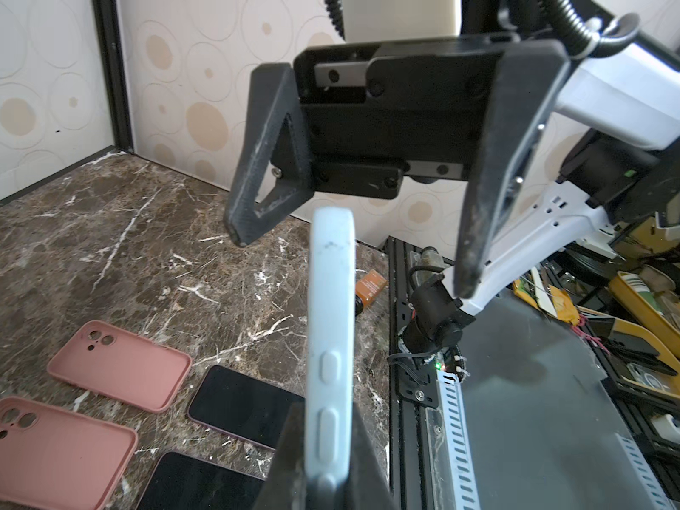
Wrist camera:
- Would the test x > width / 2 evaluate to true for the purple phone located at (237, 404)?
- No
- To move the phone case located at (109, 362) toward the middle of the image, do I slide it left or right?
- Right
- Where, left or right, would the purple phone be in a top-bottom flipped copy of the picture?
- Left
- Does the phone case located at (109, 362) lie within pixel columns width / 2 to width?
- No
